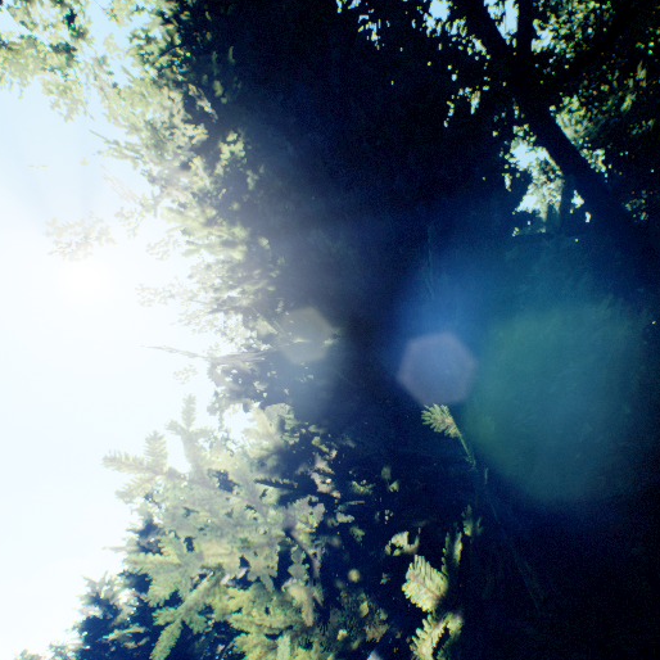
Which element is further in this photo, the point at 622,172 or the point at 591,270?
the point at 622,172

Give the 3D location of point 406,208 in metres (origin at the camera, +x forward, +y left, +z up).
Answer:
(6.30, -1.17, 1.84)

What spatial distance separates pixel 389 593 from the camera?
5.26 meters

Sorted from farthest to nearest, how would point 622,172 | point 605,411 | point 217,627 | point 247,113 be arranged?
point 217,627 > point 622,172 > point 247,113 > point 605,411

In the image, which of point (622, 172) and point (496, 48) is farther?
point (622, 172)

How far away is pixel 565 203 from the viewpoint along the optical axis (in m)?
5.25

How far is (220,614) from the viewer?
565 centimetres

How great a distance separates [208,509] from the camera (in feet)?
15.9

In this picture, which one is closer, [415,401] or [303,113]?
[415,401]

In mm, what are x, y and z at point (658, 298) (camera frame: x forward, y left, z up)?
(3251, -2737, 262)

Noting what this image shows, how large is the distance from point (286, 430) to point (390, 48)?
15.1 meters

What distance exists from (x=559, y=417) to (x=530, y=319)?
5.28 feet

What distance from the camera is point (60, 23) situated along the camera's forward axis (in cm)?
827

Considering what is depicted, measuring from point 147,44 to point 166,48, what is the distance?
1.60ft

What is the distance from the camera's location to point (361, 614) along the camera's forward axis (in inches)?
214

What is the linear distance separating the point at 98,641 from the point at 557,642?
26.1 metres

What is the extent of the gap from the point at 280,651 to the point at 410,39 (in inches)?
330

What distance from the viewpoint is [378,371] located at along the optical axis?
5.71m

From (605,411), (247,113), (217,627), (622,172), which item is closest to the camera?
(605,411)

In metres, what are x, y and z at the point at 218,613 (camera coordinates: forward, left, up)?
(5.66, 1.54, -3.95)

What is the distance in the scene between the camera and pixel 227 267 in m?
6.40

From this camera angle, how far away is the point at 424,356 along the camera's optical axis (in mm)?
5523

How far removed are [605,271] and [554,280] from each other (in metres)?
1.17
